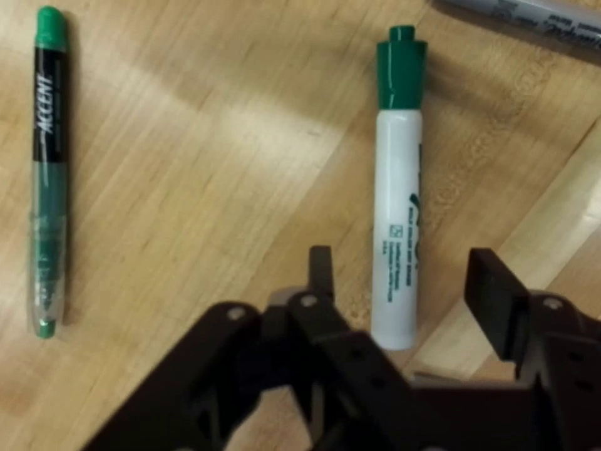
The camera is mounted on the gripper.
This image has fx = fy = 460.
> Hey, how wide's the green cap @ x=402, y=77? I need it in centimeters. Tell me briefly.
About 1.7 cm.
> Is there a green Accent pen in view? Write 1 for yes and 0 for no.
1
